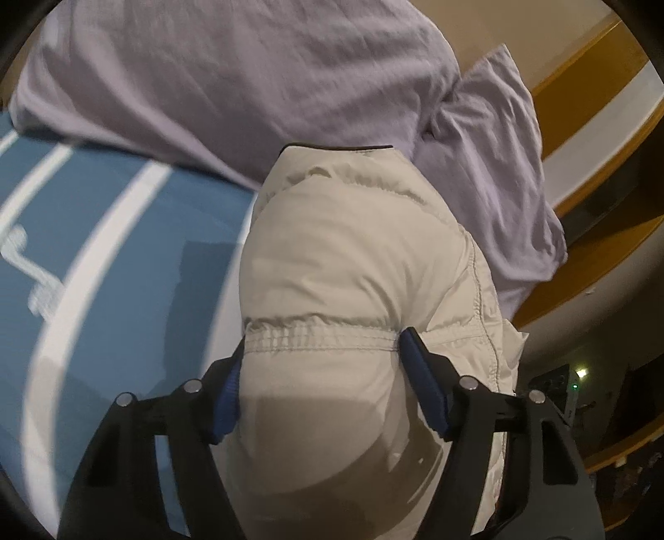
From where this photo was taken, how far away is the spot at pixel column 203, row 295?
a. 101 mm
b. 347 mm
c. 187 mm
c.
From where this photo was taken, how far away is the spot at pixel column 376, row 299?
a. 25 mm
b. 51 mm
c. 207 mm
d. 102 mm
d.
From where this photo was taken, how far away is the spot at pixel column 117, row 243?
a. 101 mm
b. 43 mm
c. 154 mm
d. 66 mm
c.
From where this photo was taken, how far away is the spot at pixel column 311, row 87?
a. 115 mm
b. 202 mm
b.
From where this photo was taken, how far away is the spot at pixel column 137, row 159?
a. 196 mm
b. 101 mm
a.
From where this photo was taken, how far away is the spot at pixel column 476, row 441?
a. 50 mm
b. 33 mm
a.
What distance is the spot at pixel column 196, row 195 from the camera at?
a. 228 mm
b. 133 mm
a.
